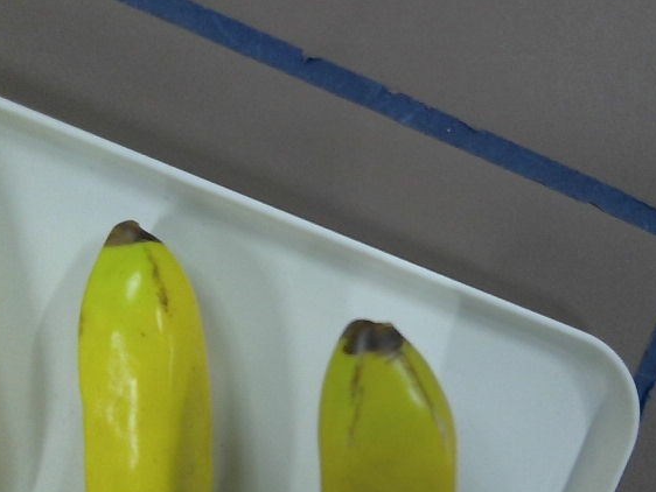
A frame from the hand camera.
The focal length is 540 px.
Q1. Of point (90,472) and point (472,384), which one is farther from the camera?
1: point (472,384)
2: point (90,472)
A1. 1

Q2. In the actual world, point (412,98) is how far from point (141,201)?
1: 101 millimetres
2: 155 millimetres
A2. 1

Q3. What's the distance from my viewpoint to point (509,178)?
1: 374 millimetres
2: 197 millimetres
3: 709 millimetres
A3. 2

Q4. So which is further, point (110,238) or point (412,98)?
1: point (110,238)
2: point (412,98)
A4. 2

Q5. Judge whether point (483,300) lies more than 500 millimetres away from the camera.
1: No
2: Yes
A5. 1

Q6. What is the distance between the camera and point (141,201)?
1: 94 millimetres
2: 373 millimetres
3: 744 millimetres
4: 187 millimetres
A6. 4

Q7. Calculate the distance from point (472,384) to point (110,238).
1: 237 millimetres
2: 134 millimetres
A7. 2

